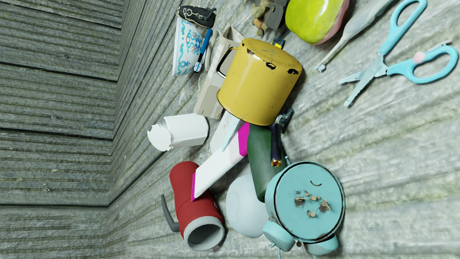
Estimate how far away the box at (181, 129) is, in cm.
76.2
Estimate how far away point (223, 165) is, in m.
0.601
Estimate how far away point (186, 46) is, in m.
0.796
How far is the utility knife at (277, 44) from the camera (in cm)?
57.1
